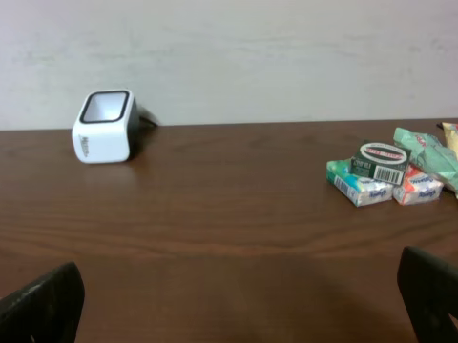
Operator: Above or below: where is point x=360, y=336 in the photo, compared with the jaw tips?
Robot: below
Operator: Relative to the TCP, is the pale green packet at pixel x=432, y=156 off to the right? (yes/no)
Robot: yes
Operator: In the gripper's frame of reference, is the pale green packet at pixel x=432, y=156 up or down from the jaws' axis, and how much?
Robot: down 3.0 inches
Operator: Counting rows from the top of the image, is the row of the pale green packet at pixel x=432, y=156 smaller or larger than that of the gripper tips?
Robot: smaller
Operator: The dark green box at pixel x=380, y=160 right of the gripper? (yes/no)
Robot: yes
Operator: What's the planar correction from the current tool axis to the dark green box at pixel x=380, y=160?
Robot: right 7.0 inches, down 2.9 inches
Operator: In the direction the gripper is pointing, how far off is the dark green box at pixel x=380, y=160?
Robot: roughly 10.8 inches
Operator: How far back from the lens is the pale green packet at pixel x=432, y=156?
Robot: roughly 15.6 inches
